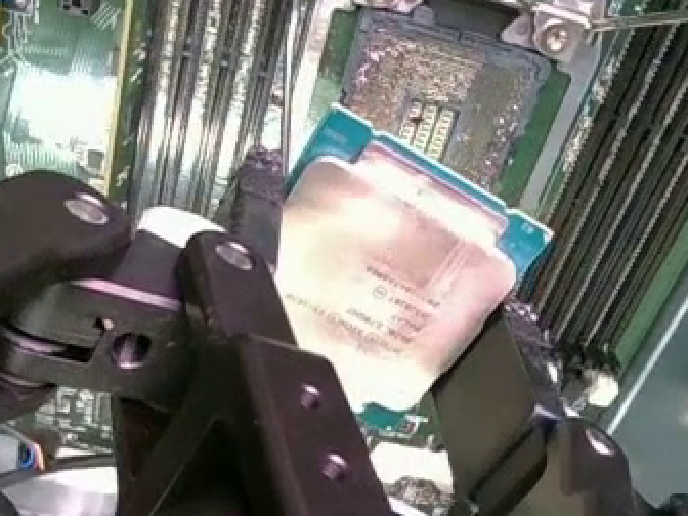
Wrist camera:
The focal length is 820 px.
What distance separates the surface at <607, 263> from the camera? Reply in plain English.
Measured from the camera, the surface at <607, 263> is 0.246 metres away.
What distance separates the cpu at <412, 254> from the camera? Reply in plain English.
Measured from the camera, the cpu at <412, 254> is 0.141 metres away.
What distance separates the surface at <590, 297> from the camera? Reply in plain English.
Measured from the camera, the surface at <590, 297> is 0.252 metres away.
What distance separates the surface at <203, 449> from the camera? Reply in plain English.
Measured from the camera, the surface at <203, 449> is 0.088 metres away.
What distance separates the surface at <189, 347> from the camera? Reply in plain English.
Measured from the camera, the surface at <189, 347> is 0.104 metres away.
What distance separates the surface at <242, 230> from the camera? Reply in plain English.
Measured from the camera, the surface at <242, 230> is 0.125 metres away.
